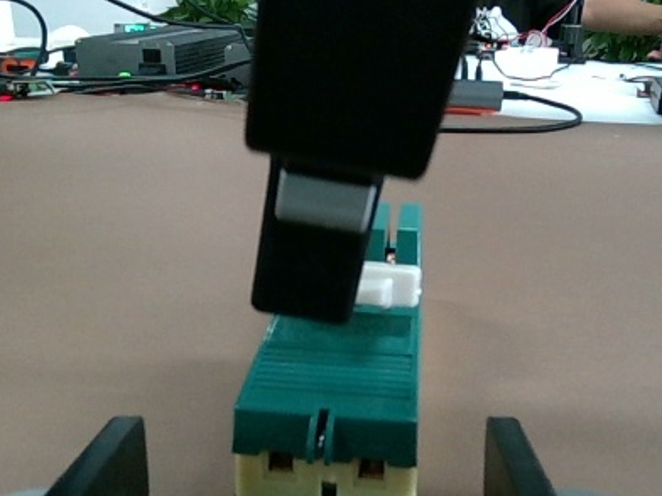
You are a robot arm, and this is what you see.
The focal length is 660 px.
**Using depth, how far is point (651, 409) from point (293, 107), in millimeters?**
158 mm

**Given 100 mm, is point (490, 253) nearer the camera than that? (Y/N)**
N

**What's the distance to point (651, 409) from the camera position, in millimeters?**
201 mm

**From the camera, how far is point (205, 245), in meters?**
0.324 m

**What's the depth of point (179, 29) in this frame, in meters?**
0.886 m

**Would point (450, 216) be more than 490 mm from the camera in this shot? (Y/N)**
N

